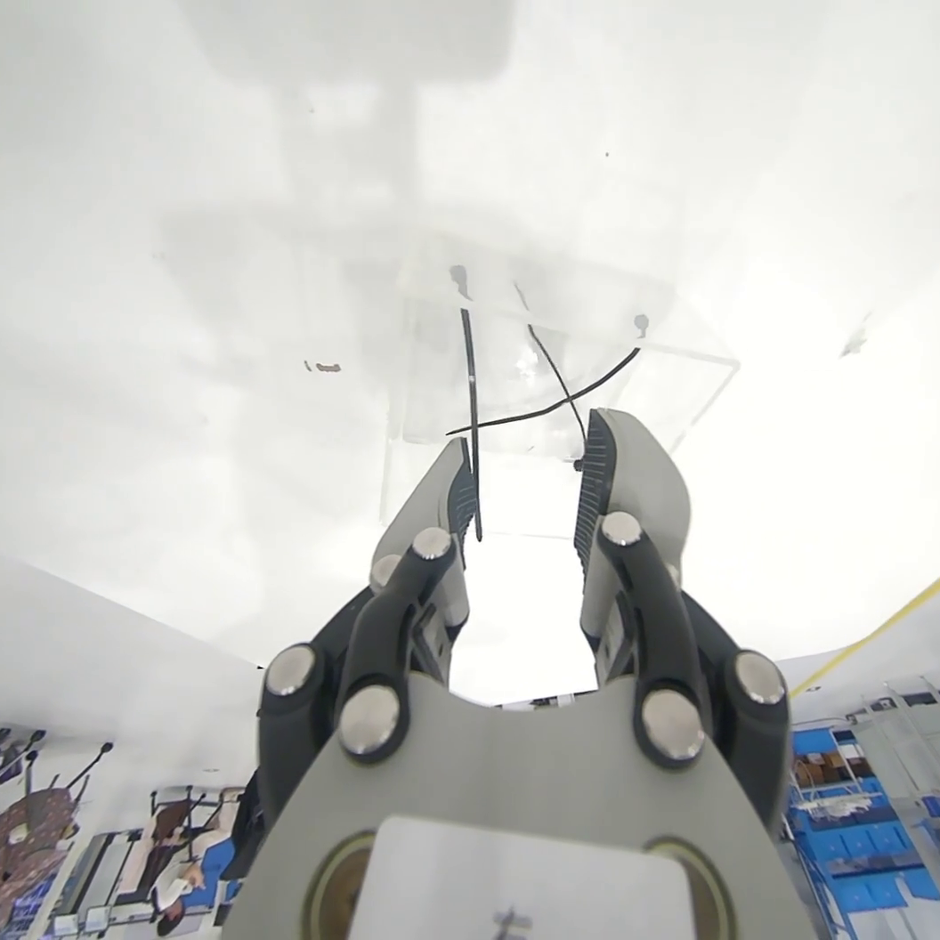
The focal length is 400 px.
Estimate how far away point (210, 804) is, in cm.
364.4
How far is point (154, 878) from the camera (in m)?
3.139
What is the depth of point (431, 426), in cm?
16.9
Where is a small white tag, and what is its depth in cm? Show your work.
Pixel: (437, 879)
Edges: (365, 878), (686, 878)
Size in pixels = 686 - 365 = 321 px
Real size ≈ 3.5 cm
Depth = focal length · real size / size in pixels = 400 · 3.5 / 321 = 4.4 cm
